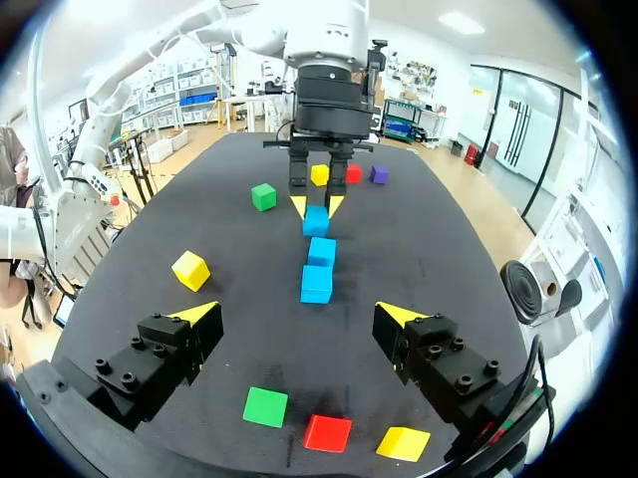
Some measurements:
> Estimate the camera's range to the spot at pixel (x=483, y=236). (in metres) Leave out the unit.
1.53
> Work out how far the spot at pixel (x=228, y=268) is from the camera's viewpoint. (in metres) Leave out the unit.
0.25
> Is the spot at pixel (x=451, y=190) less than 4 m from the camera? Return a boolean.
True
> When you look at this photo, can you tell me which of the two, the spot at pixel (x=481, y=284) or the spot at pixel (x=396, y=95), is positioned farther away from the camera that took it?
spot at pixel (x=396, y=95)
> What's the depth of the spot at pixel (x=178, y=109) in this frame (metres)? Leave out the unit.
3.36
> Tell me the distance between the camera and the spot at pixel (x=305, y=134). (in metres) Leave out the unit.
0.22
> If you stretched a string from the spot at pixel (x=451, y=190) straight to the spot at pixel (x=178, y=109), how long would it be (metres)? Leave out the unit.
5.14
> how far is it the spot at pixel (x=483, y=236) to the spot at pixel (x=396, y=95)
(in metres) Leave out the unit.
3.44
